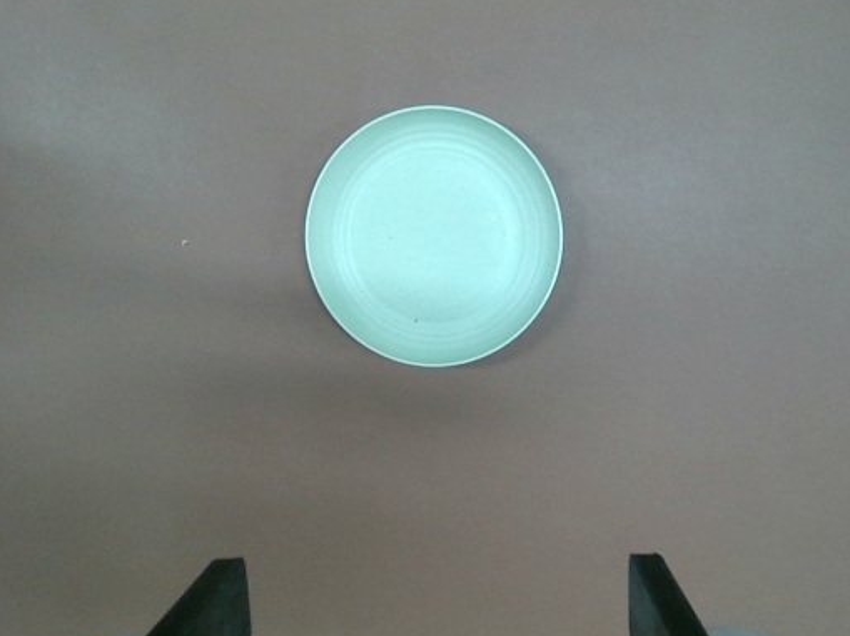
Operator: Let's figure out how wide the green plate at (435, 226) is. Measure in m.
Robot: approximately 0.225 metres
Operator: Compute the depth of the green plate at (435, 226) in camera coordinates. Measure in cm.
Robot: approximately 58.0 centimetres
